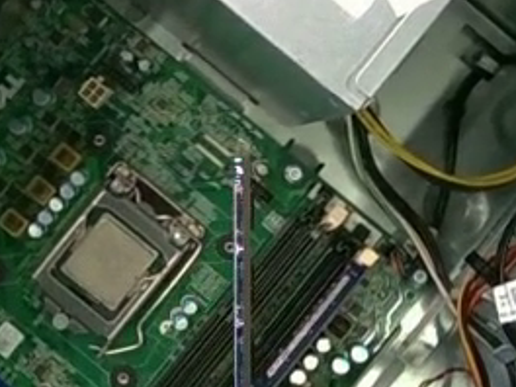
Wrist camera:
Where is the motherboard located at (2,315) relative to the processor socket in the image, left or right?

left

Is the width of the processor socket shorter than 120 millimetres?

yes

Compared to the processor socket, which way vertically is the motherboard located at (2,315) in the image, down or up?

down

